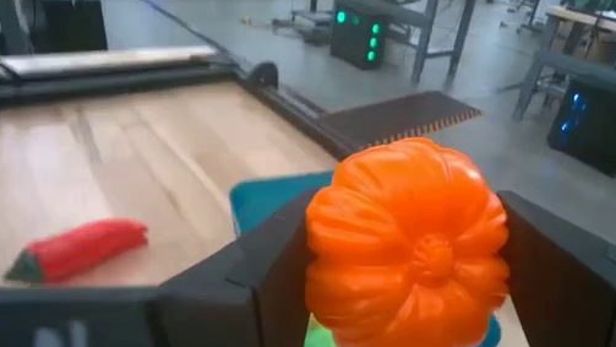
Straight-line range from the fingertips to the orange pumpkin at (408, 253): 27 mm.
